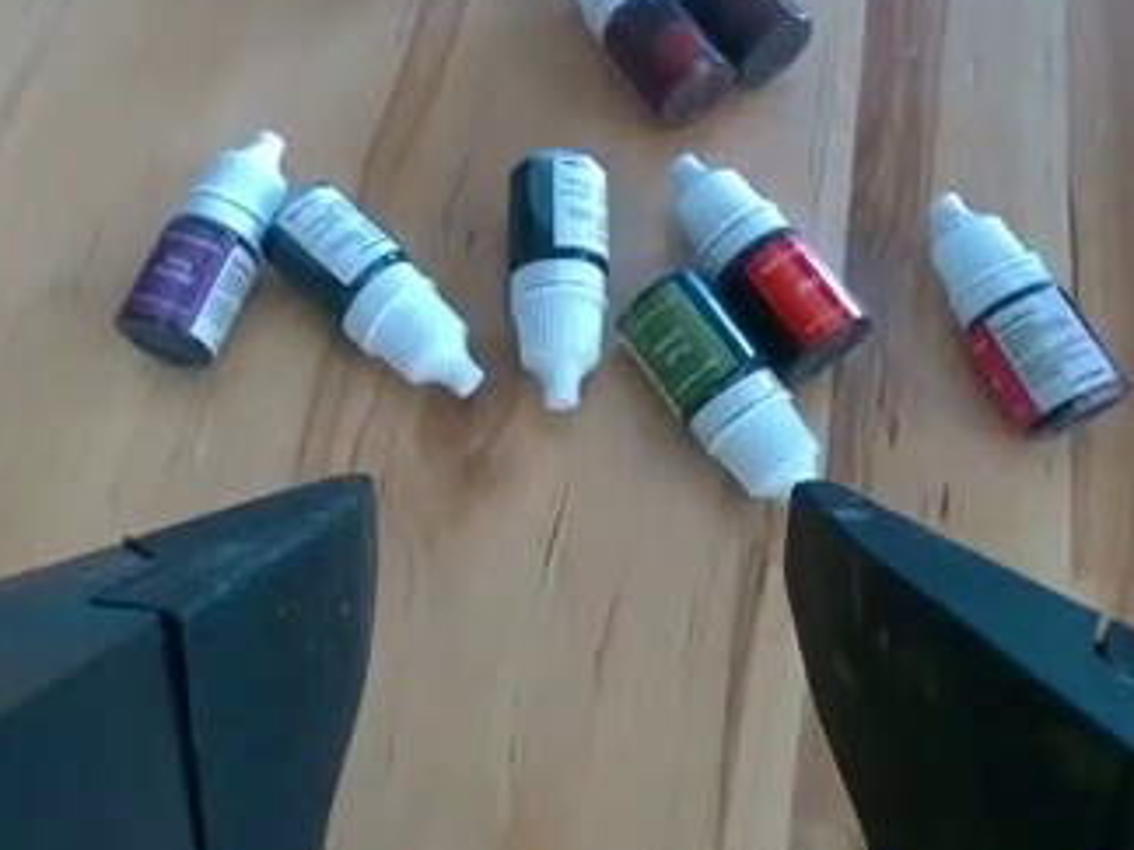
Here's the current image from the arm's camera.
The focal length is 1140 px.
For my lab report, what is the width of the outlier bottle at (334,253) in mm? Use a full sentence. The real-world width of the outlier bottle at (334,253) is close to 17 millimetres.
Depth of the dark bottle at (754,19) from the viewer in mm? Use a full sentence. The distance from the camera to the dark bottle at (754,19) is 233 millimetres.
I need the length of the outlier bottle at (334,253). I need it in mm. Use a full sentence. Lengthwise, the outlier bottle at (334,253) comes in at around 48 millimetres.
If I'm looking through this camera, how far away is the white cap at (985,264) in mm? Use a full sentence. The scene depth at the white cap at (985,264) is 208 millimetres.
Guess how far the outlier bottle at (334,253) is from the lens. I need it in mm. Use a full sentence. Judging by eye, the outlier bottle at (334,253) is 205 millimetres from the camera.
